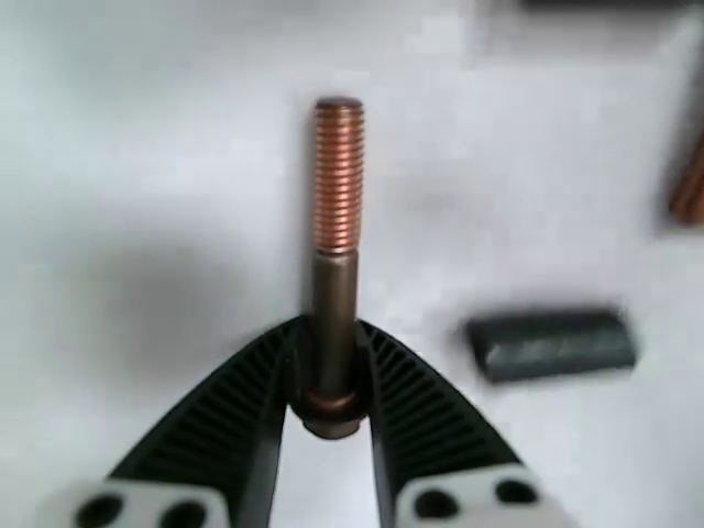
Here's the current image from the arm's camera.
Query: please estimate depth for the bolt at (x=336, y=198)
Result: 4.1 in
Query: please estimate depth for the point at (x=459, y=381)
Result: 5.6 in
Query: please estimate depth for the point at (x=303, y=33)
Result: 3.6 in
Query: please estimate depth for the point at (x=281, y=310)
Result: 4.7 in
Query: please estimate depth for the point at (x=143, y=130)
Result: 3.8 in
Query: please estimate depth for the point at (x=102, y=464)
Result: 5.6 in
